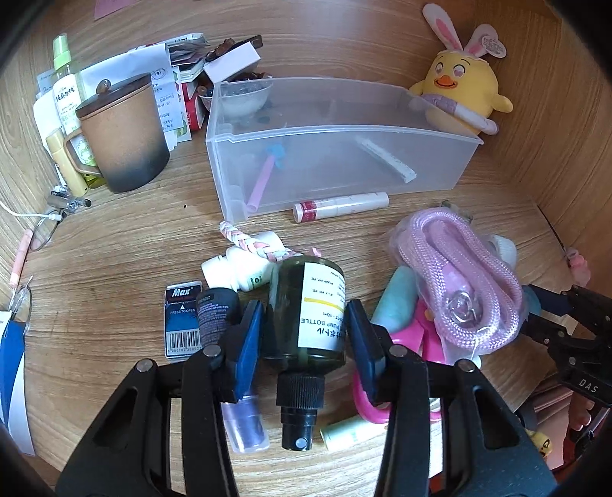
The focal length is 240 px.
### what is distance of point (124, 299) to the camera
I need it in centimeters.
Somewhere near 13 cm.

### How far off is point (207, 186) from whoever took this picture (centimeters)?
It's roughly 21 cm from the lens.

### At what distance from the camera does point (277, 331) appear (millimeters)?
Approximately 94 mm.

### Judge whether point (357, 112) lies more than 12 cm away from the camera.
yes

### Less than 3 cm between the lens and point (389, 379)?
no

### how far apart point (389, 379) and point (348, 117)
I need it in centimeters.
~31 cm

